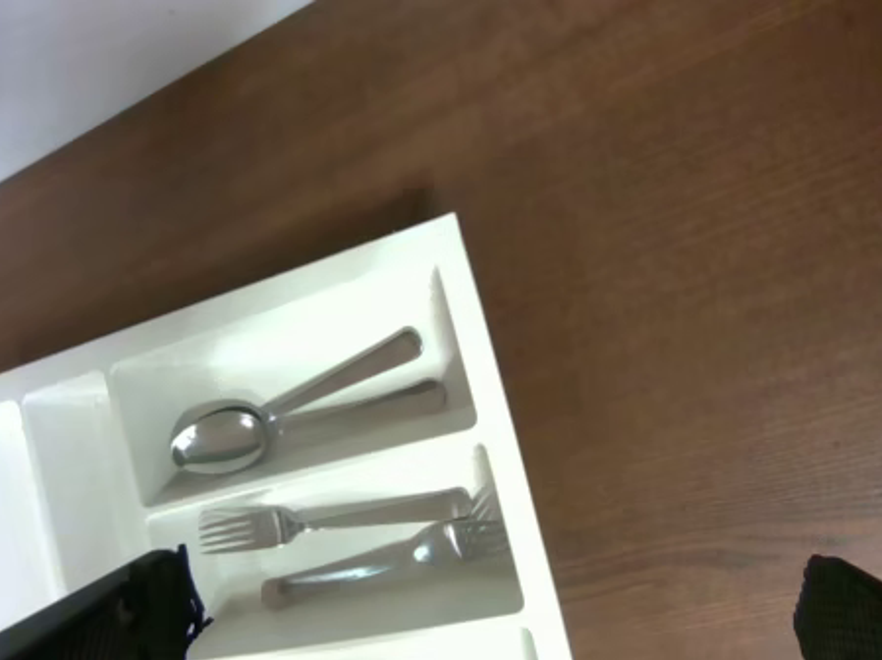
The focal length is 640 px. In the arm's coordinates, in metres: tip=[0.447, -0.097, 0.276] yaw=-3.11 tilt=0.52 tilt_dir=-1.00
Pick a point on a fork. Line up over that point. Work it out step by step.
Fork: pixel (242, 529)
Going straight down, the gripper lands at: (633, 418)
Offset right in the image ~ -0.259 m
Offset up in the image ~ -0.084 m
Image right, in the arm's axes = (cos(yaw), sin(yaw)) = (cos(-3.11), sin(-3.11)) = (-1.000, -0.032)
Image up, in the arm's axes = (-sin(yaw), cos(yaw)) = (0.032, -1.000)
Move = offset right * image right + offset up * image up = -0.259 * (-1.000, -0.032) + (-0.084) * (0.032, -1.000) = (0.256, 0.092) m
Target = tip + move = (0.447, -0.097) + (0.256, 0.092) = (0.703, -0.005) m
Length of the move = sqrt(0.256**2 + 0.092**2) = 0.272 m
Lined up to begin with (within 0.02 m)? 0.272 >= 0.02, so no
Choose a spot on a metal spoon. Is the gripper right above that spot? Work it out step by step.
Metal spoon: pixel (228, 429)
Going straight down, the gripper lands at: (633, 418)
Offset right in the image ~ -0.263 m
Offset up in the image ~ -0.015 m
Image right, in the arm's axes = (cos(yaw), sin(yaw)) = (cos(-3.11), sin(-3.11)) = (-1.000, -0.032)
Image up, in the arm's axes = (-sin(yaw), cos(yaw)) = (0.032, -1.000)
Move = offset right * image right + offset up * image up = -0.263 * (-1.000, -0.032) + (-0.015) * (0.032, -1.000) = (0.263, 0.023) m
Target = tip + move = (0.447, -0.097) + (0.263, 0.023) = (0.710, -0.074) m
Length of the move = sqrt(0.263**2 + 0.023**2) = 0.264 m
Lined up (within 0.02 m)? 0.264 >= 0.02, so no
